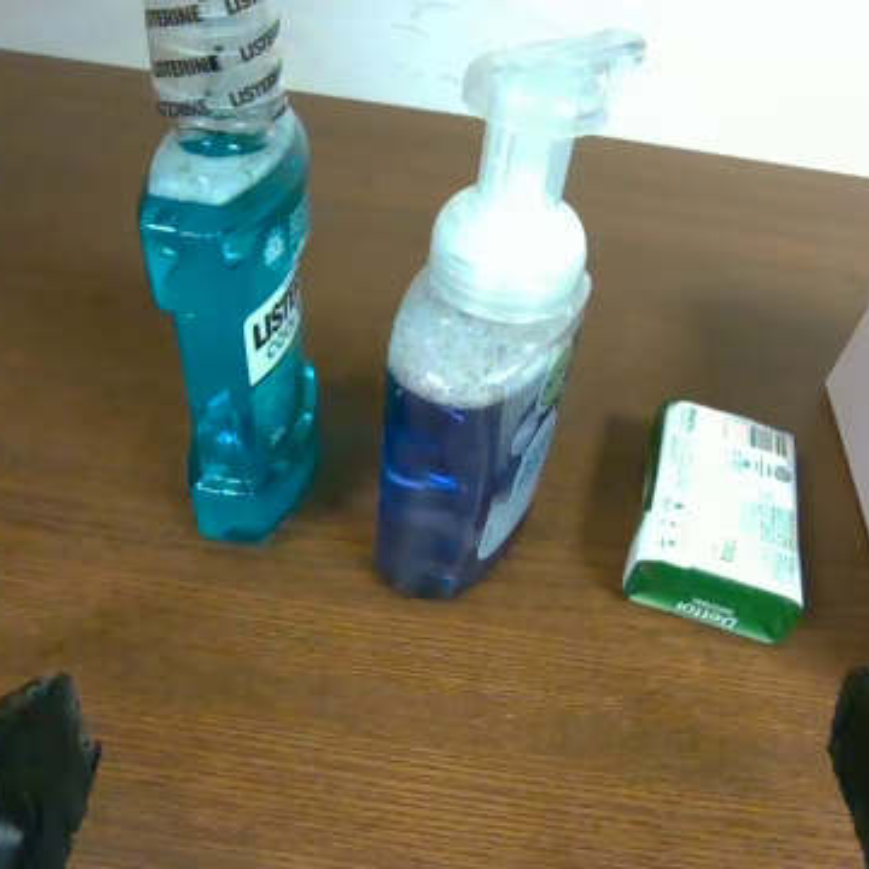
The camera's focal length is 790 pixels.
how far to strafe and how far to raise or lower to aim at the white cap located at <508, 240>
right by 0.9 cm / up by 3.1 cm
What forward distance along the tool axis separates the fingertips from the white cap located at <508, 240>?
about 12.4 cm
